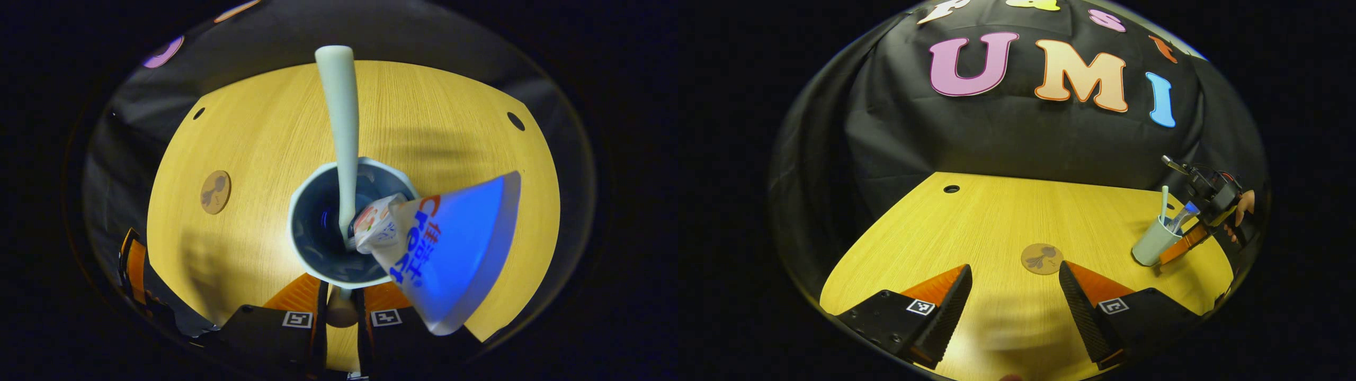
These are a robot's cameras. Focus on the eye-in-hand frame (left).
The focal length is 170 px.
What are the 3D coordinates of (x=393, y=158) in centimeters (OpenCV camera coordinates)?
(6.8, -5.2, 20.5)

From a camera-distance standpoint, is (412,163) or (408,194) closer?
(408,194)

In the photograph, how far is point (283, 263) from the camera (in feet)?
0.59

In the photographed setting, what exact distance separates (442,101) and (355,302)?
0.34m

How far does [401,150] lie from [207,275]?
378 millimetres

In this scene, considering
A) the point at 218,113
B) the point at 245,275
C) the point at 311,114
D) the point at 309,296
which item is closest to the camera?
the point at 309,296

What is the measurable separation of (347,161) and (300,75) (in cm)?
35.2

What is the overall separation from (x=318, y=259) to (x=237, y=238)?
0.16 meters

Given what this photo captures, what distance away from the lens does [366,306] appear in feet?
0.24

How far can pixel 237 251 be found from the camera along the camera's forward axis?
188 mm

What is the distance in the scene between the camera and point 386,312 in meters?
0.06

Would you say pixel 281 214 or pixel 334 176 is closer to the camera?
pixel 334 176

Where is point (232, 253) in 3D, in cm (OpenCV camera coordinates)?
(-15.1, 9.1, 19.0)

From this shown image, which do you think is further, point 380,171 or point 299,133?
point 299,133

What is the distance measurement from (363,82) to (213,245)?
405 millimetres

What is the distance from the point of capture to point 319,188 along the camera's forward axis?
0.350 ft

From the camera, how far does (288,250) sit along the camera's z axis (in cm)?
18.3

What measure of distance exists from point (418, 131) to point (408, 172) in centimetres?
7.5

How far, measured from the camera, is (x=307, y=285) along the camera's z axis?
9.8 cm

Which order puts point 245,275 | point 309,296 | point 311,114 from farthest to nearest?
point 311,114
point 245,275
point 309,296

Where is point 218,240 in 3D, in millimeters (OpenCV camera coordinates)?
(-182, 77, 198)

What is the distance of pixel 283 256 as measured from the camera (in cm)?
18.2

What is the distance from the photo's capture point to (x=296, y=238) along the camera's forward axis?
0.09 metres
